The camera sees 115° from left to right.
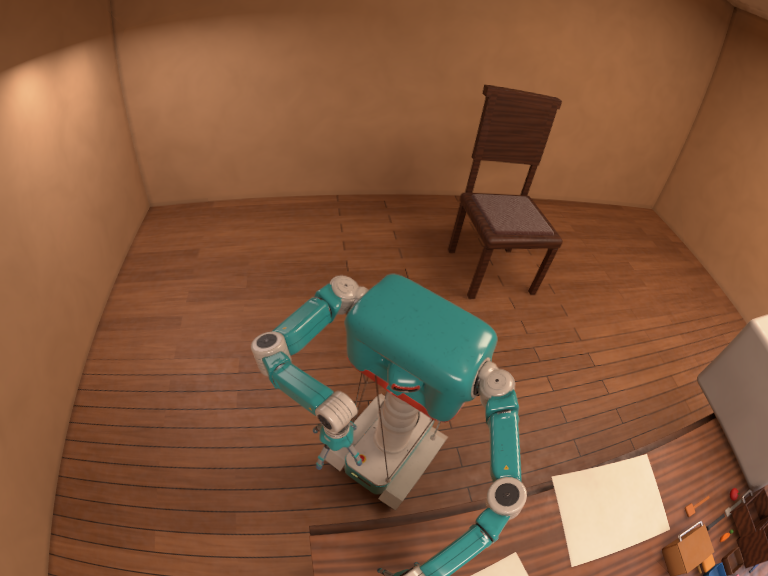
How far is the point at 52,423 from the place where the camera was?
152.3 cm

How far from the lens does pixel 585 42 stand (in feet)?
8.890

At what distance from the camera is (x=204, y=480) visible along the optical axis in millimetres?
1667

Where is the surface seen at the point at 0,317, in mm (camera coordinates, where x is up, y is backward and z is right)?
(-144, -1201, -1877)

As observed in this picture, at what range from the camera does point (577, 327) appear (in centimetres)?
268.9

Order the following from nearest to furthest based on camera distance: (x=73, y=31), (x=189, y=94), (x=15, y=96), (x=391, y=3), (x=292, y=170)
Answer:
(x=15, y=96) → (x=73, y=31) → (x=391, y=3) → (x=189, y=94) → (x=292, y=170)

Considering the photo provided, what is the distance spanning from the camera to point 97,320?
2.224 m

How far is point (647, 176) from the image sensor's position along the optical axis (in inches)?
156.31

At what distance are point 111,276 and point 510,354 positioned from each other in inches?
119.28

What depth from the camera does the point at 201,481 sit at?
65.35 inches

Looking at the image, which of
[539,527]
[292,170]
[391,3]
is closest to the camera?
[539,527]

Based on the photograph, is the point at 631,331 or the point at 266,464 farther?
the point at 631,331

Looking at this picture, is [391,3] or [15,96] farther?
[391,3]

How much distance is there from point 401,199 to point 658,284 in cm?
278.0

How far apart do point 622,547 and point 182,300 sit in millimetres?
2872

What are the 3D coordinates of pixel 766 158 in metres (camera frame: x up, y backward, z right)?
(1.395, -2.477, 4.121)

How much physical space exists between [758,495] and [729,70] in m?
4.527

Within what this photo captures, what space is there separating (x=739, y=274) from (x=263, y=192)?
528.0cm

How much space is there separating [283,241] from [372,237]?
29.09 inches

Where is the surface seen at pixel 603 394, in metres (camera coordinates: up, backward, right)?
(-0.732, -2.271, 1.509)

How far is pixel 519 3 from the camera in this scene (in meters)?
2.439

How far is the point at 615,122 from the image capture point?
337.3 cm

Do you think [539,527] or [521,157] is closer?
[539,527]
